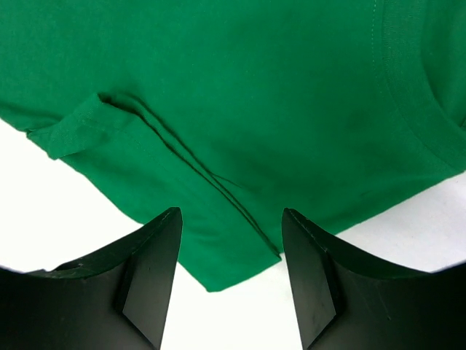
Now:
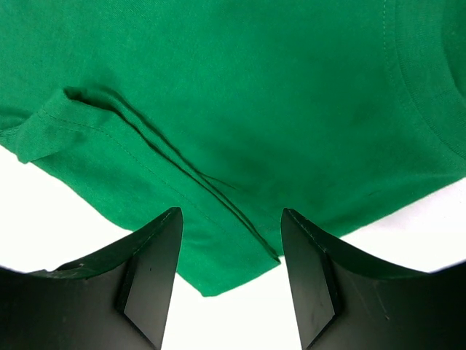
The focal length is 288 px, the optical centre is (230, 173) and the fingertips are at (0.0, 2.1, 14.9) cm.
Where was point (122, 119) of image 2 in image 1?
[144, 121]
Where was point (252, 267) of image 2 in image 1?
[254, 262]
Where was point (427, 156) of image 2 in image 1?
[413, 159]
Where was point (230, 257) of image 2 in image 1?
[235, 253]
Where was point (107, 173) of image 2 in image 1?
[126, 170]
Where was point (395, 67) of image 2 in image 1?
[382, 81]
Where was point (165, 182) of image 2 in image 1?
[178, 180]
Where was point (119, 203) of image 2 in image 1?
[136, 198]
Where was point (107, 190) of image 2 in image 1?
[125, 186]
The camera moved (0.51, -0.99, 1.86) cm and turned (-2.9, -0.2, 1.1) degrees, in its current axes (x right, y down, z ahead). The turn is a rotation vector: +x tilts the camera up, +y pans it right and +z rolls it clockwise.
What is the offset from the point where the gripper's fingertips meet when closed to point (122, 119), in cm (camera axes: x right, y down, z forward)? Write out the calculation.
Same point in image 1: (144, 121)
Lens distortion: small
With the camera's turn undone = (144, 121) rotated by (2.9, 0.2, -1.1) degrees = (143, 108)
Shift in x = 143 - 122 = 21 px
Pixels from centre = 143 - 230 = -87 px
Depth = (focal length × move right - pixels from centre × move ahead) / shift = (288 × 0.51 - (-87) × 1.86) / 21 = (146.88 - (-161.82)) / 21 = 308.7 / 21 = 14.7 cm
Right of the camera = (x - centre x) × depth / focal length = (122 - 230) × 14.7 / 288 = -5.5 cm
Down from the camera = (y - centre y) × depth / focal length = (119 - 173) × 14.7 / 288 = -2.8 cm
From the fingertips = (right, down, depth) - fingertips = (-5.5, -2.8, 14.7) - (0.0, 2.1, 14.9) = (-5.5, -4.9, -0.2) cm
If I closed now, would that point be between the fingertips? no
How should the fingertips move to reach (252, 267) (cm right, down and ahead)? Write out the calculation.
Same point in image 1: (254, 262)
Lens distortion: small
With the camera's turn undone = (254, 262) rotated by (2.9, 0.2, -1.1) degrees = (256, 246)
Shift in y = 246 - 267 = -21 px
Pixels from centre = 246 - 173 = 73 px
Depth = (focal length × move down - pixels from centre × move ahead) / shift = (288 × (-0.99) - 73 × 1.86) / (-21) = (-285.12 - 135.78) / (-21) = -420.9 / (-21) = 20.0 cm
Right of the camera = (x - centre x) × depth / focal length = (252 - 230) × 20.0 / 288 = 1.5 cm
Down from the camera = (y - centre y) × depth / focal length = (267 - 173) × 20.0 / 288 = 6.5 cm
From the fingertips = (right, down, depth) - fingertips = (1.5, 6.5, 20.0) - (0.0, 2.1, 14.9) = (1.5, 4.4, 5.1) cm
If I closed now, would that point be between the fingertips? no
